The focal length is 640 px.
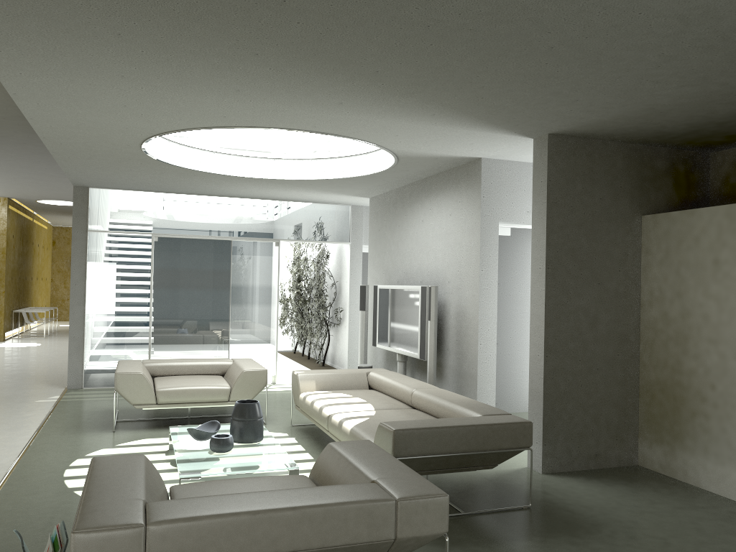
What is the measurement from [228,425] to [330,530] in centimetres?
328

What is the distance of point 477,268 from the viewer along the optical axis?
239 inches

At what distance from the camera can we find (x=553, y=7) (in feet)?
9.24

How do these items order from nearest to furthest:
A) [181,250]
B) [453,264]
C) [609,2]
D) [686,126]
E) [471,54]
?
[609,2], [471,54], [686,126], [453,264], [181,250]

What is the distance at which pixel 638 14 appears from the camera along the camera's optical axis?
9.41ft

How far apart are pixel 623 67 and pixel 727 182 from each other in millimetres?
2576

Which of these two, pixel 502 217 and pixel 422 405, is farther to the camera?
pixel 502 217

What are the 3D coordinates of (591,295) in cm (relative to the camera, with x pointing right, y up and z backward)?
(182, -16, -521)

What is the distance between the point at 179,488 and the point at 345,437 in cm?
173

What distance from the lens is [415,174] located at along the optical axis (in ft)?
23.1

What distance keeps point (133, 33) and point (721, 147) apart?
4751mm

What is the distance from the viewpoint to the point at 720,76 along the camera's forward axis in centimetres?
366

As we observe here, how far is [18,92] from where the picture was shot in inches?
169

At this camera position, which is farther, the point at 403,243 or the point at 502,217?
the point at 403,243

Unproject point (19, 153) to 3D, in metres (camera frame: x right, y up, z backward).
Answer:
(-5.16, 1.81, -9.43)

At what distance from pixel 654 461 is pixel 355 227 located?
226 inches

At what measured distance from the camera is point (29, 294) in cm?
1786

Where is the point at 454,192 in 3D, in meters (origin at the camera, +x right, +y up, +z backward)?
(0.89, 0.86, -6.57)

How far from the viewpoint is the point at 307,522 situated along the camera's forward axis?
250 centimetres

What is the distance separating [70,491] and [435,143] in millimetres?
3879

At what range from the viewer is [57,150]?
6.19 m

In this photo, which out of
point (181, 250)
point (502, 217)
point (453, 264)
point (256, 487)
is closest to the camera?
point (256, 487)
